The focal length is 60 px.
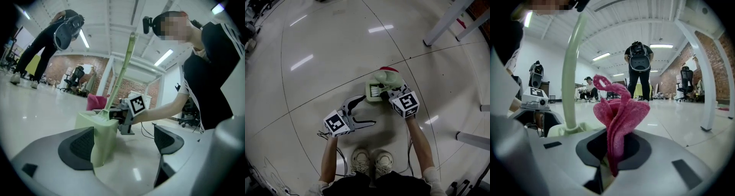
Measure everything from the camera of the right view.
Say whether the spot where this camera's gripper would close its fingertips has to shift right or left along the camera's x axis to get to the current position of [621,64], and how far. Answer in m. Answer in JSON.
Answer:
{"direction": "right", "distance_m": 0.601}

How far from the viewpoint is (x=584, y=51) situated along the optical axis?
2651 millimetres

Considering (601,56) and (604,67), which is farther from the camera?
(604,67)

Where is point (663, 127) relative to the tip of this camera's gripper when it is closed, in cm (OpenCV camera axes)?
(28.8, 11.1, 13.9)

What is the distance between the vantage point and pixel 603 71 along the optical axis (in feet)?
17.377

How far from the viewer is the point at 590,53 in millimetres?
2932

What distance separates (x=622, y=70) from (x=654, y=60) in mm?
3141

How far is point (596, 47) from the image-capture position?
2527mm

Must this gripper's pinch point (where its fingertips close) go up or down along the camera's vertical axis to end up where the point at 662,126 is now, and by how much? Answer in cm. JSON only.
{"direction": "down", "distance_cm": 11.1}

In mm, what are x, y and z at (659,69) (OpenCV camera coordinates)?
(4448, -2851, 4419)

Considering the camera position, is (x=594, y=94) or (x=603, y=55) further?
(x=603, y=55)

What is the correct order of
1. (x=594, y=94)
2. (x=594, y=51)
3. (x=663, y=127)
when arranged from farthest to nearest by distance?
1. (x=594, y=51)
2. (x=594, y=94)
3. (x=663, y=127)

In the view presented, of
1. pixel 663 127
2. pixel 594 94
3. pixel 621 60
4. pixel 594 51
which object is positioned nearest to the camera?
pixel 663 127

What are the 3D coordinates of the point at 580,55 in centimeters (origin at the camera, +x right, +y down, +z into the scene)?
(-216.5, -277.2, 290.7)

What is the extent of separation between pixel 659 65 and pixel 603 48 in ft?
15.561

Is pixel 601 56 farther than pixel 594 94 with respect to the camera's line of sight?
Yes

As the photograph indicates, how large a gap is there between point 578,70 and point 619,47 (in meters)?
2.788

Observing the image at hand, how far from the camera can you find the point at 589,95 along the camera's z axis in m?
2.056

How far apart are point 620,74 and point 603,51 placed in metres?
3.271

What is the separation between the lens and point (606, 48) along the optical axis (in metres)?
2.653

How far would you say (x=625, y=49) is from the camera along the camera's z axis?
8.881 ft

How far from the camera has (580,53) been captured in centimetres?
273.1

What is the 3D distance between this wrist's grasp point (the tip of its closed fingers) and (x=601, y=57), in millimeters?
3781

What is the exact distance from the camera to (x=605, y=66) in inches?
186.83

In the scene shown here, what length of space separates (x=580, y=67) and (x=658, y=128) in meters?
4.303

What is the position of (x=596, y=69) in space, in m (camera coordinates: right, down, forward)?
(-1.514, -2.405, 4.483)

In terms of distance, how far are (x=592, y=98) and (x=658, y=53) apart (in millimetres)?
4579
